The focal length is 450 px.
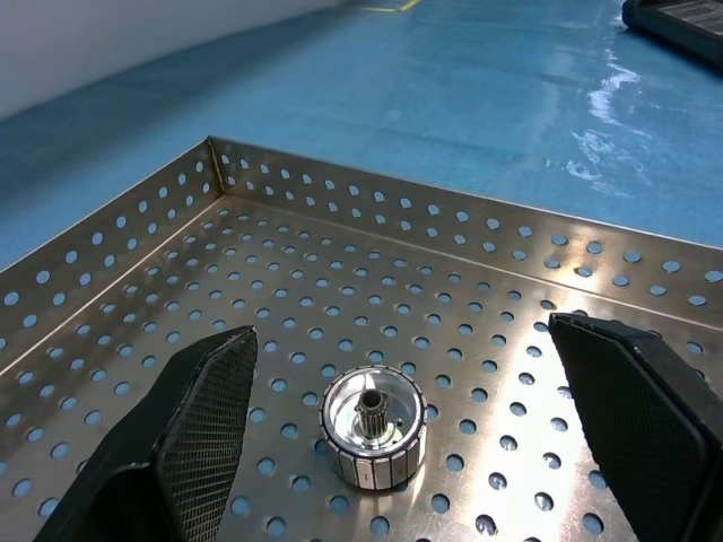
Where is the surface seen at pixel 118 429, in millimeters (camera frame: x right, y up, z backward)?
(-36, -23, -65)

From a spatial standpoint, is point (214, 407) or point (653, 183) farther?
point (653, 183)

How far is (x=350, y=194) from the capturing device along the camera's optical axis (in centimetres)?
25.6

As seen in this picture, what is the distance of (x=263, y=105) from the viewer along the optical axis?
1.381 ft

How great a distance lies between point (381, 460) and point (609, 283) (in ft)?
0.477

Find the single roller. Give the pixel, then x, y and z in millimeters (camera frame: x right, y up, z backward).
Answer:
(371, 427), at (3, -51, -151)

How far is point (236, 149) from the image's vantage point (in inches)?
10.78

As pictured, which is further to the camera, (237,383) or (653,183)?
(653,183)

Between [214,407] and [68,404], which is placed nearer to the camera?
[214,407]

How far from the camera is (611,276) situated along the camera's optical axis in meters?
0.213

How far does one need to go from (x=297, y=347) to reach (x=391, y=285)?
0.060 metres

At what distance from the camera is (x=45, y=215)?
1.007 ft

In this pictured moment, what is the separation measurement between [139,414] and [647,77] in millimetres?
536

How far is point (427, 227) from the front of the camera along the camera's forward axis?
245 mm

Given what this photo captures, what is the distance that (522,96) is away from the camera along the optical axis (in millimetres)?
406

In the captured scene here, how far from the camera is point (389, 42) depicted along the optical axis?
0.546 meters

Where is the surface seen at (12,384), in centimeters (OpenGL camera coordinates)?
(-16.2, -4.9, -20.2)

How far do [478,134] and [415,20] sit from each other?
354mm
